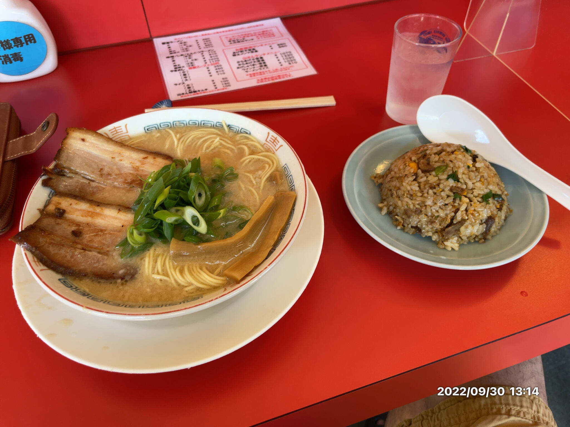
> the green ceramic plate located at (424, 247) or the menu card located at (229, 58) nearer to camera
The green ceramic plate
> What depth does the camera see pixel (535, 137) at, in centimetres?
About 48.8 centimetres
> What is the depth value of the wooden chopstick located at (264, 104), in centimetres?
About 50.6 centimetres
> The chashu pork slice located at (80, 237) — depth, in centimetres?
About 34.3 centimetres
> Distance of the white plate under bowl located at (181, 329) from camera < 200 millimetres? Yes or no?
No
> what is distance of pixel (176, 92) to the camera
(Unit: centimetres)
About 54.1 centimetres
